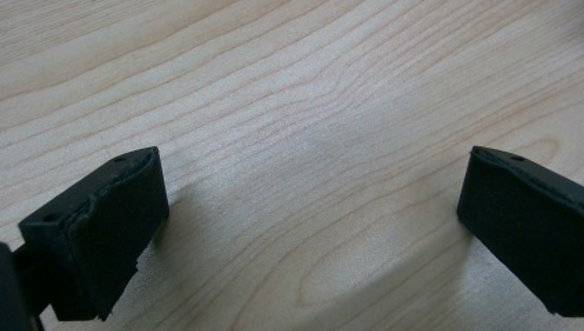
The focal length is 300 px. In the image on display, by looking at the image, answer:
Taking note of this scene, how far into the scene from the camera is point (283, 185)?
0.322ft

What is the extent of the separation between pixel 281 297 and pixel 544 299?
6.1 cm

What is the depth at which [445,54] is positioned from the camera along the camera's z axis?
0.393 feet

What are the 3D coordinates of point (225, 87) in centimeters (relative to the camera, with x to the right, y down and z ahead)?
(-2.5, -2.9, 11.2)

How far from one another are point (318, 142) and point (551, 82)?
0.314 ft

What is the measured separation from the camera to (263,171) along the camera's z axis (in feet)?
0.328

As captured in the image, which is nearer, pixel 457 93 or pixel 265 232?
pixel 265 232

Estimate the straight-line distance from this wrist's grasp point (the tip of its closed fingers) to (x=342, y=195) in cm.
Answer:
1.7

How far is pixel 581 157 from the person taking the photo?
0.103 metres

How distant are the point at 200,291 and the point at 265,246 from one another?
0.88 inches

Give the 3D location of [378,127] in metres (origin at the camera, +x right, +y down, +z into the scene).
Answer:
(0.031, -0.014, 0.107)

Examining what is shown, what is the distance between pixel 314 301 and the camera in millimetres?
85

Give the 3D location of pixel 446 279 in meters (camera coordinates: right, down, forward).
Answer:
(0.046, 0.033, 0.088)

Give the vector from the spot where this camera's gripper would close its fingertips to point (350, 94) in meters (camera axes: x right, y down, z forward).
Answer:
(0.012, -0.029, 0.000)

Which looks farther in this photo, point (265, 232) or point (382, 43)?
point (382, 43)

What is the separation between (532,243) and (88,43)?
0.521 feet

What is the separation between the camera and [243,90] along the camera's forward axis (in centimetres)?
11.2

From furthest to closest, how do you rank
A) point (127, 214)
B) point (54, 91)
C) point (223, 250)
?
1. point (54, 91)
2. point (223, 250)
3. point (127, 214)

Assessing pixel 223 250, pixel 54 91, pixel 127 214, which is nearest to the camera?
pixel 127 214

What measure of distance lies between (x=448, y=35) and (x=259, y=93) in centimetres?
8.3

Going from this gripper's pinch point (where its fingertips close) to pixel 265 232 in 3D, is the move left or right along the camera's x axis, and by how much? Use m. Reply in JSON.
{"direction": "left", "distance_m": 0.018}

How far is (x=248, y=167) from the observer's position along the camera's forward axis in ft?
0.329

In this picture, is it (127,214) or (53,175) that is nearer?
(127,214)

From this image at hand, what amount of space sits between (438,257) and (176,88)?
10.6 centimetres

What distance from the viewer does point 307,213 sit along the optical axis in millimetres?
95

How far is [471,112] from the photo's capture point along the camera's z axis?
11.0cm

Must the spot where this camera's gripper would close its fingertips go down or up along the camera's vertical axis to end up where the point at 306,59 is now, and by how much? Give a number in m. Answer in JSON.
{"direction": "up", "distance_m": 0.044}
